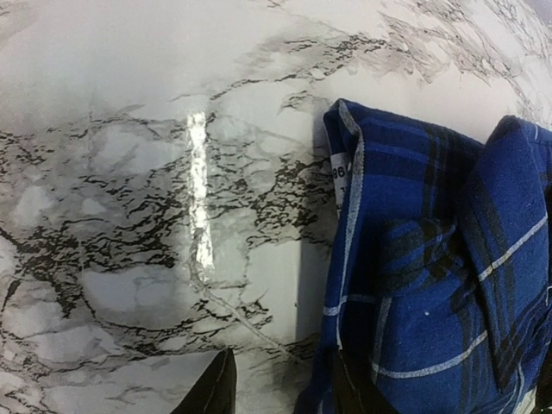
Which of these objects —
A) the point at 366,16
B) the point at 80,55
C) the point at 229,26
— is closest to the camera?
the point at 80,55

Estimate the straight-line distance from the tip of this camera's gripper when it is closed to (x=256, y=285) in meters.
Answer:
0.030

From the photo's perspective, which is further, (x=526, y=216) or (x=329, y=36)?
(x=329, y=36)

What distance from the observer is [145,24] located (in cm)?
8.3

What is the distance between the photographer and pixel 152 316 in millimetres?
88

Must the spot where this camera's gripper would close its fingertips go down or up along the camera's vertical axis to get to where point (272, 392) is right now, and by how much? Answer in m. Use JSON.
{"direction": "down", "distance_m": 0.022}

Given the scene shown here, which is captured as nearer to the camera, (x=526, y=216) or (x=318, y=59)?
(x=526, y=216)

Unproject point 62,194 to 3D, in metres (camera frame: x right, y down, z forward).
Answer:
(-0.071, -0.006, 0.076)

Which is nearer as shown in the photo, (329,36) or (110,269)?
(110,269)

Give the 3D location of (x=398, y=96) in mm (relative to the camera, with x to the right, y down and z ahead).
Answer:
(59, -58, 129)

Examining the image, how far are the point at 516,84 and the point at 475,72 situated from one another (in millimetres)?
94

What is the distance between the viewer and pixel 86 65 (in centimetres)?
7.6

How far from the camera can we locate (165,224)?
90 mm

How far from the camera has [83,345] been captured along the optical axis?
7.8 centimetres

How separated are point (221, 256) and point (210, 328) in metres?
0.027

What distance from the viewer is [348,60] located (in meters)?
0.117

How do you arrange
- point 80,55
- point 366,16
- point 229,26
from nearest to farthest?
1. point 80,55
2. point 229,26
3. point 366,16

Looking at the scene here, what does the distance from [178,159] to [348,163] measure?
0.183 ft

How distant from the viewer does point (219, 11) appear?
9.4 centimetres

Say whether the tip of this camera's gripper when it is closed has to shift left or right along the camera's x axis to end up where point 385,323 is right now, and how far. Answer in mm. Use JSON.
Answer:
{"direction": "right", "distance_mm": 31}

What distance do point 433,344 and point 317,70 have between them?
0.368ft

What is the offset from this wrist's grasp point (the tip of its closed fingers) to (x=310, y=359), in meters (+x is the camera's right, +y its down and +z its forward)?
(0.012, 0.009, 0.020)

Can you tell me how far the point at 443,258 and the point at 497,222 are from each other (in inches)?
1.03

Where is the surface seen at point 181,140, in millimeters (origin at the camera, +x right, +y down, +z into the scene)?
(-33, -24, 91)

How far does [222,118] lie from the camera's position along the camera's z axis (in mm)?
97

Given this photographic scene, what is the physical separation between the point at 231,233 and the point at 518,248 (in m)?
0.109

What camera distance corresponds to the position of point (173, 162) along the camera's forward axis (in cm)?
9.1
